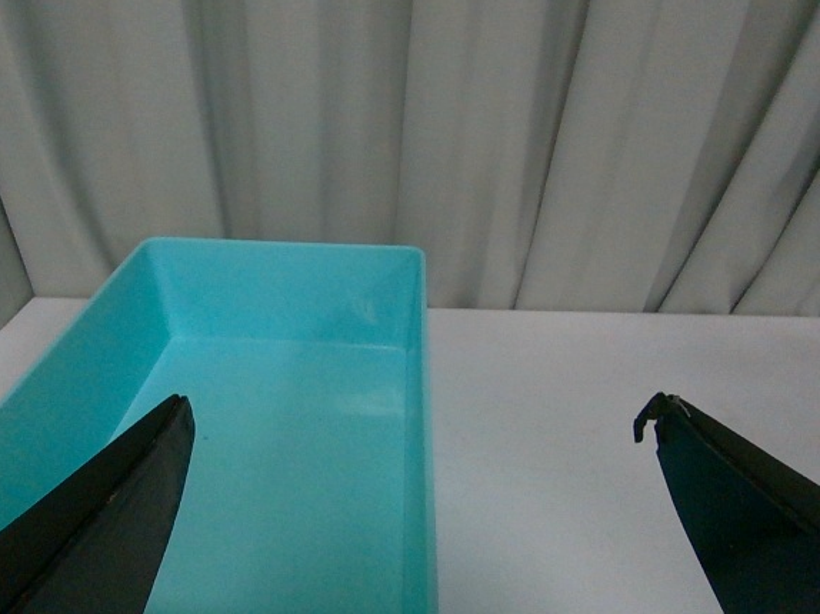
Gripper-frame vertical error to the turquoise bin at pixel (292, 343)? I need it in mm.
It's 245 mm down.
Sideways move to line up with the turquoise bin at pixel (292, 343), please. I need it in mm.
Approximately 73 mm left.
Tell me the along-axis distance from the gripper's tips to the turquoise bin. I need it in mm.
About 349 mm along the axis.
